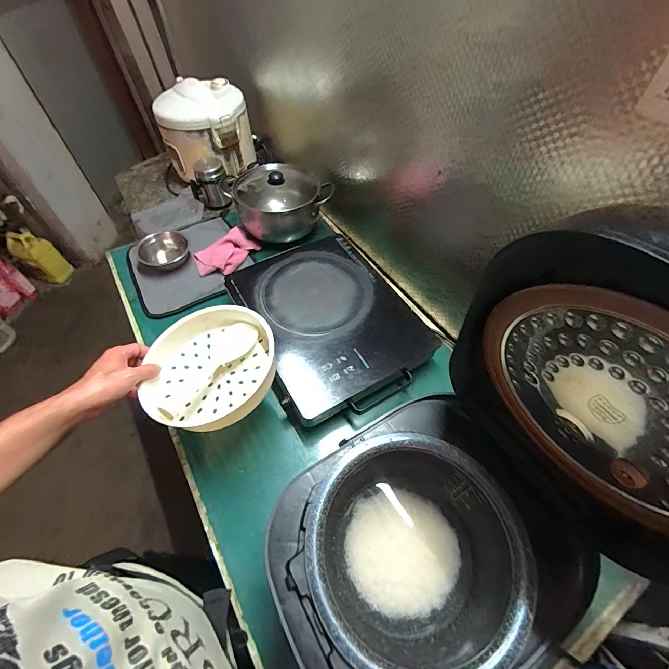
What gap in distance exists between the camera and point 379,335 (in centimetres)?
67.8

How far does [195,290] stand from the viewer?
2.833 feet

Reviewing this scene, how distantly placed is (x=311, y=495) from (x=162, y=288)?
28.04 inches

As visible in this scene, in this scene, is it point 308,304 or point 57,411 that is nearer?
point 57,411

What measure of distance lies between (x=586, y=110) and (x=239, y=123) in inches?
36.22

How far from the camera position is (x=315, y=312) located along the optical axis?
28.26 inches

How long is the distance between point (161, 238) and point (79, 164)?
174.4 cm

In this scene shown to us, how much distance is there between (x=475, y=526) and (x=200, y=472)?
448mm

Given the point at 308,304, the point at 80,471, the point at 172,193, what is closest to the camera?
the point at 308,304

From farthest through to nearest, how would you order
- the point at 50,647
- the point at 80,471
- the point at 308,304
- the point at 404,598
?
the point at 80,471
the point at 308,304
the point at 404,598
the point at 50,647

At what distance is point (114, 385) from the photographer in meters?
0.464

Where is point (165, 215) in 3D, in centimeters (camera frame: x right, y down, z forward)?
(-53.4, -37.6, 107.8)

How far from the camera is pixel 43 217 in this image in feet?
6.171

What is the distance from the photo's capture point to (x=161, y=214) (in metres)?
1.079

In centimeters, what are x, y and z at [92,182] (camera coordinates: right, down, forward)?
(-156.6, -98.4, 220.5)

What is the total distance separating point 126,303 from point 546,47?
0.937 meters

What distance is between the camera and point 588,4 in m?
0.339

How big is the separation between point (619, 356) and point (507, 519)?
0.762 feet

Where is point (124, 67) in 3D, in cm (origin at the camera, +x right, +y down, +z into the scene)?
(-89.6, -113.9, 145.1)

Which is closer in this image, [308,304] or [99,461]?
[308,304]

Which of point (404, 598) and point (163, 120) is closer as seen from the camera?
point (404, 598)

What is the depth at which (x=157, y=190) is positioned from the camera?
46.95 inches

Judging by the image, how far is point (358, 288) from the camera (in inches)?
29.92
